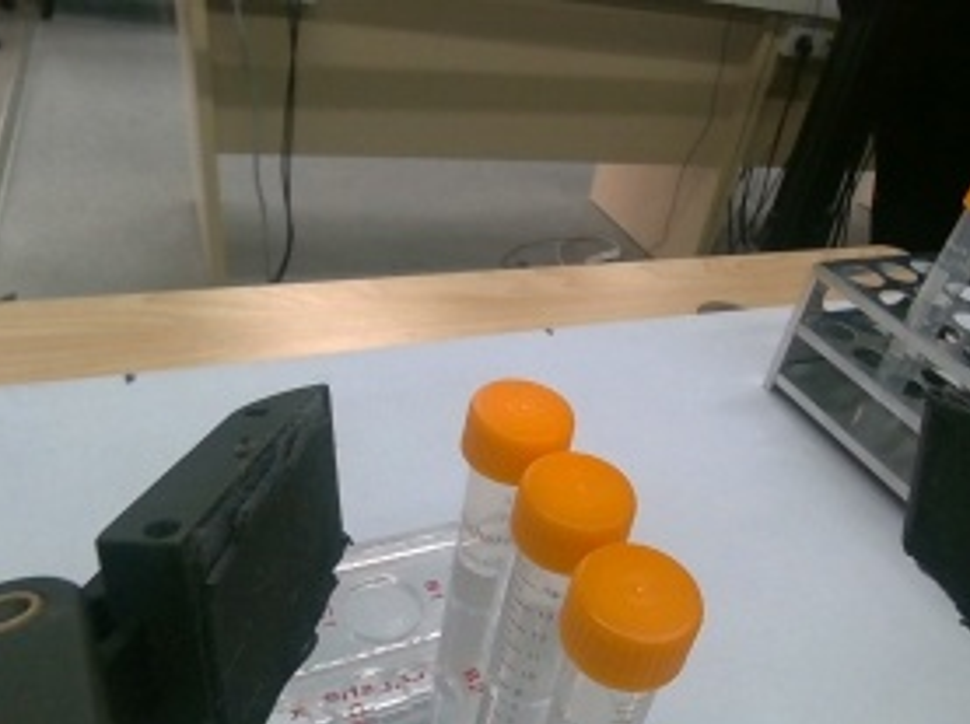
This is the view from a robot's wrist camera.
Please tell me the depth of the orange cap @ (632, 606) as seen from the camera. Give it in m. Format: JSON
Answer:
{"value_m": 0.113}
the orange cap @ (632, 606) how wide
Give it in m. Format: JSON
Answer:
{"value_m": 0.020}
